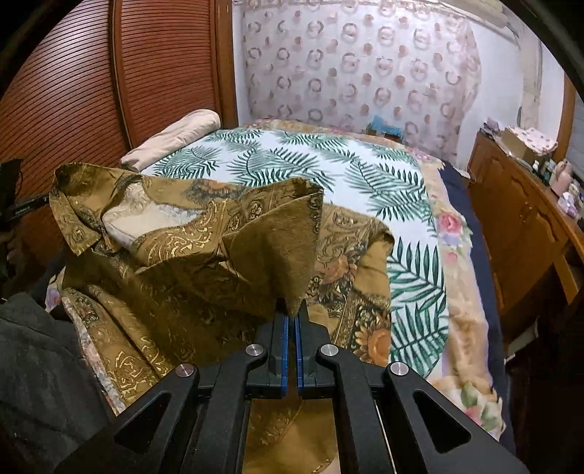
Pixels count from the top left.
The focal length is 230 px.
The estimated distance from the bed seen at (328, 164) to the surface at (282, 70) is 206 centimetres.
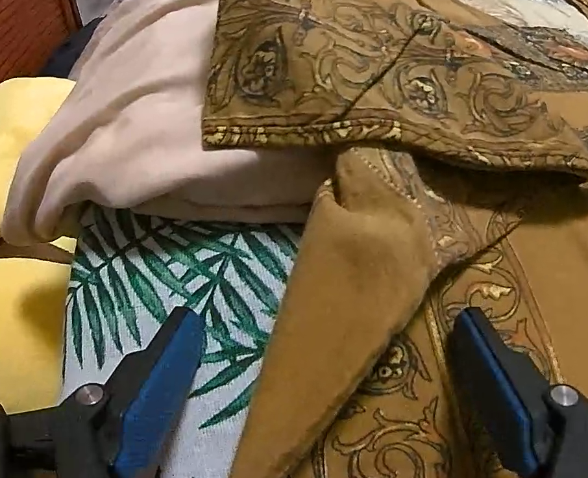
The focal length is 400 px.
The estimated distance from the yellow plush toy seen at (5, 271) to the pale pink blanket seen at (128, 102) is 16 centimetres.
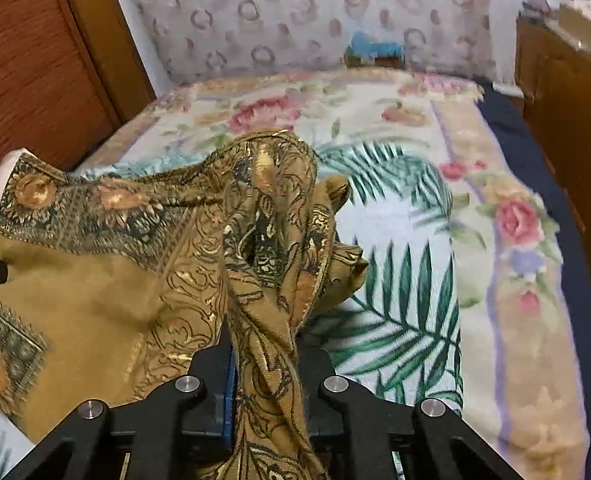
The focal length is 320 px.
The estimated distance from the surface at (249, 35) to the surface at (22, 85) is 134 centimetres.
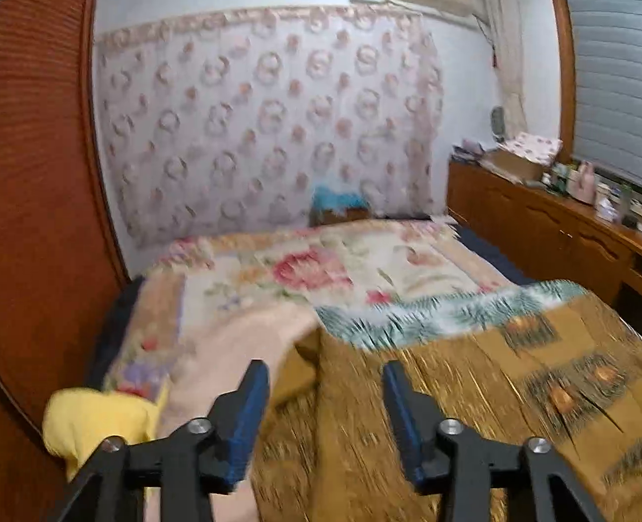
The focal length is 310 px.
The estimated distance from the pale pink garment seen at (233, 352) to the bed seen at (333, 267) is 79 centimetres.
